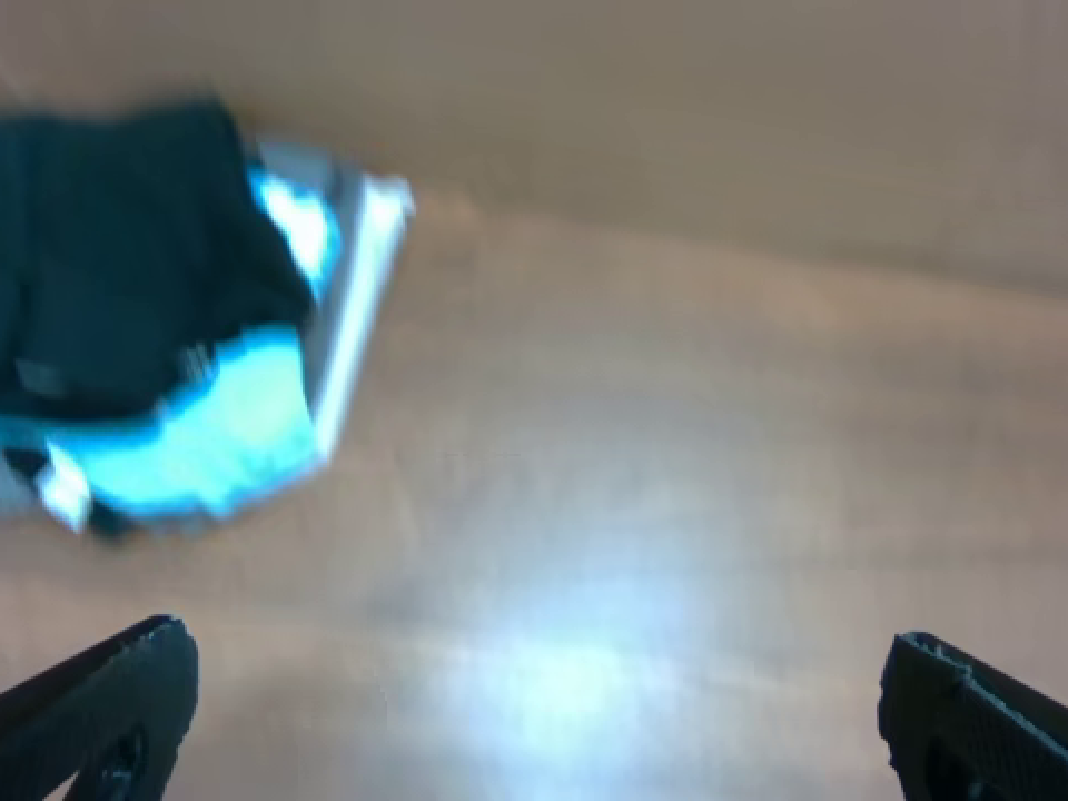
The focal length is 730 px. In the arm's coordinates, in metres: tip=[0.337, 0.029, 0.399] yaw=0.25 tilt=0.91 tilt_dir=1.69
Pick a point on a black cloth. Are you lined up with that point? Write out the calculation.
Black cloth: at (99, 263)
Where the gripper would land if it went straight down: (431, 726)
Error right in the image ≈ -0.206 m
Error up in the image ≈ 0.227 m
Image right, in the arm's axes = (cos(yaw), sin(yaw)) = (cos(0.25), sin(0.25)) = (0.969, 0.247)
Image up, in the arm's axes = (-sin(yaw), cos(yaw)) = (-0.247, 0.969)
Move = error right × image right + error up × image up = -0.206 × (0.969, 0.247) + 0.227 × (-0.247, 0.969) = (-0.256, 0.169) m
Goal = tip + move = (0.337, 0.029) + (-0.256, 0.169) = (0.081, 0.198) m
Length of the move = √((-0.256)² + 0.169²) = 0.307 m
Lined up (within 0.02 m)? 0.307 ≥ 0.02, so no
